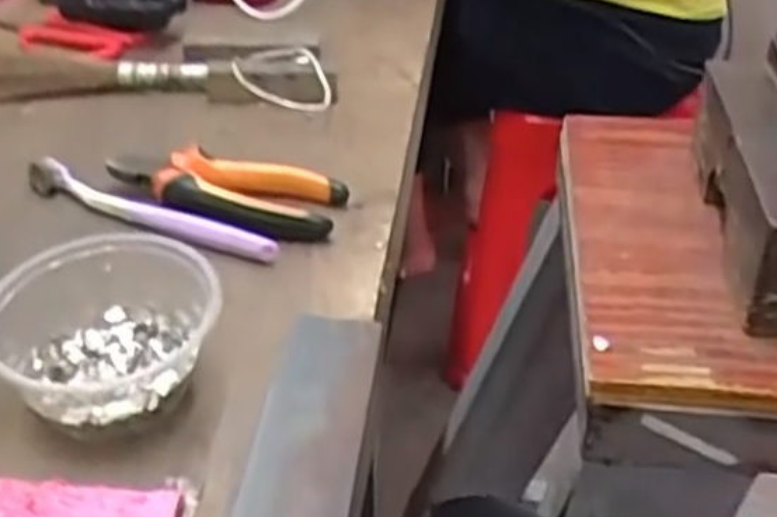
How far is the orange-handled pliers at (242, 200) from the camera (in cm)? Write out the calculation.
Edge pixels: (106, 164), (331, 220)
Physical span across the view ≈ 14.5 cm
Span in the image = √((331 - 106)² + (220 - 164)²) = 232 px
Focal length ≈ 960 px
Depth = focal length × physical span / span in the image = 960 × 14.5 / 232 = 60.0 cm
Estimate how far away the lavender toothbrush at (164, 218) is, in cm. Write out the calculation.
Edge pixels: (29, 171), (274, 262)
Physical span across the view ≈ 16.1 cm
Span in the image = √((274 - 29)² + (262 - 171)²) = 261 px
Depth = focal length × physical span / span in the image = 960 × 16.1 / 261 = 59.2 cm
